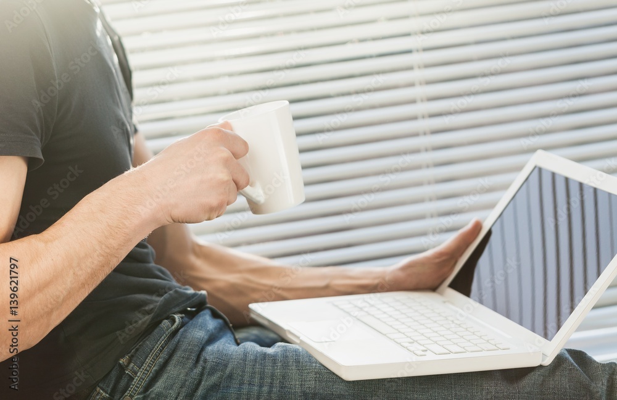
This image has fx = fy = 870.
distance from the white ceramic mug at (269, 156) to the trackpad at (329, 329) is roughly 207 mm
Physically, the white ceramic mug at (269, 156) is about 110 mm in length.
